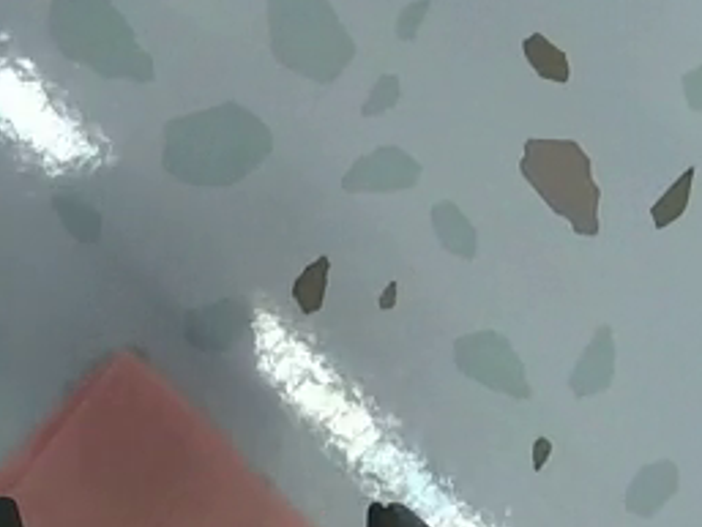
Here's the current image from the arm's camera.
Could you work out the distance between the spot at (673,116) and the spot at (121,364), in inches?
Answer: 4.4in
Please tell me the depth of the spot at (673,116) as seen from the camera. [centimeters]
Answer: 20.6cm
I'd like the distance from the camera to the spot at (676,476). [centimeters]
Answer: 20.9cm
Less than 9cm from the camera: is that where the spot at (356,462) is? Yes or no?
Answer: no
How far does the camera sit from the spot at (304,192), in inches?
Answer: 7.5in
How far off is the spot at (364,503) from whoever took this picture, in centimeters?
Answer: 19.5cm
